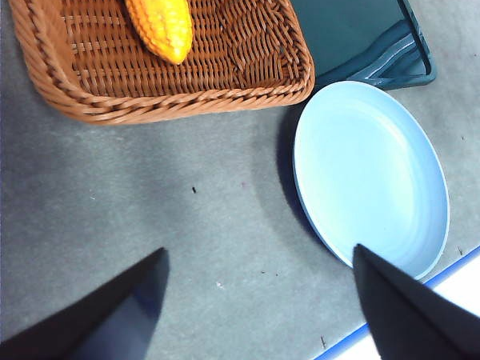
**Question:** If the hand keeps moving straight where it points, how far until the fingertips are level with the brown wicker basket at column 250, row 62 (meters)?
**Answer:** 0.223 m.

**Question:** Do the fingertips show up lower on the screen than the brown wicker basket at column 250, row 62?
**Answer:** Yes.

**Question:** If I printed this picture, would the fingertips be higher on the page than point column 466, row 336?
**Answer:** Yes.

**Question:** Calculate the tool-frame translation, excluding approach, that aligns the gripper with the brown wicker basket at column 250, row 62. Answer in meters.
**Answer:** Left by 0.012 m; up by 0.047 m.

